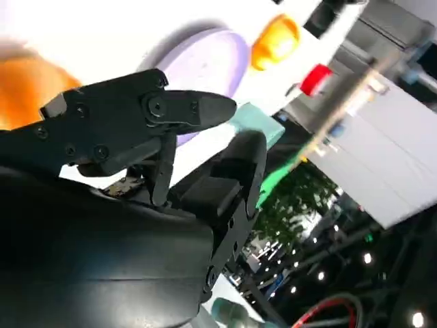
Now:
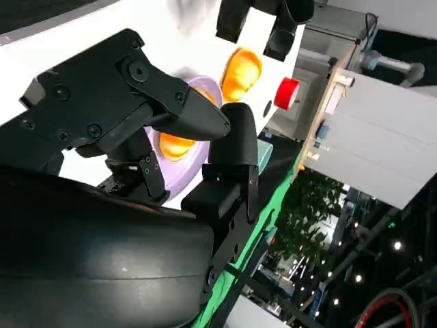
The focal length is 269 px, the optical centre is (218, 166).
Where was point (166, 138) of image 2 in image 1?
hidden
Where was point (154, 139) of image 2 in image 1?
hidden
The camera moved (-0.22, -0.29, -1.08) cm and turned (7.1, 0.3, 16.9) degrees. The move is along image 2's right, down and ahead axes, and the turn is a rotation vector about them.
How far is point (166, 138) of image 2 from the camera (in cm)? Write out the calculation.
Same point in image 1: hidden, so can't triangulate
Depth by eye ≈ 35.2 cm
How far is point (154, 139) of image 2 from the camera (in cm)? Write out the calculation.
Same point in image 1: hidden, so can't triangulate
Depth by eye ≈ 34.9 cm
